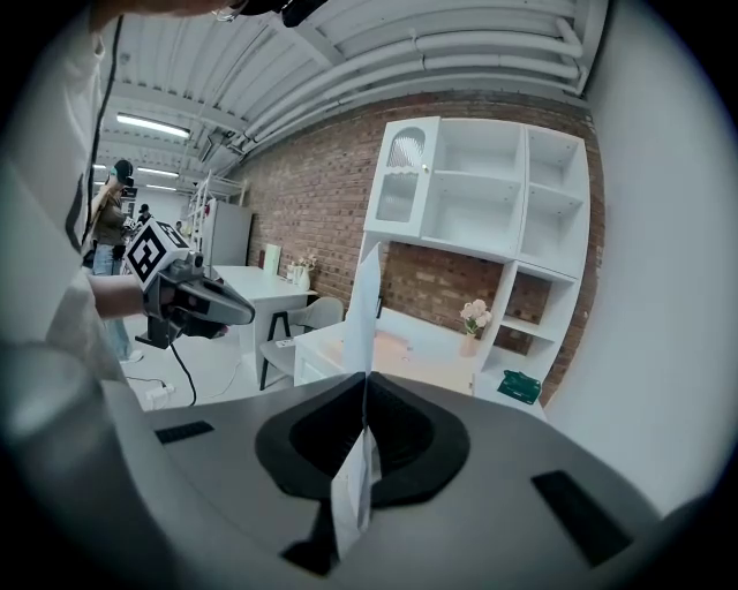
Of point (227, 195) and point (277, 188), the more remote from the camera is point (227, 195).
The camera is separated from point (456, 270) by 964 mm.
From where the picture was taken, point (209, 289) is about 207 mm away.
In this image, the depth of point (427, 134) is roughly 668 mm.
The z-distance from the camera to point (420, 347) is 843 mm.
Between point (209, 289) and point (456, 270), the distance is 1069 mm.
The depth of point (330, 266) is 1460 mm.
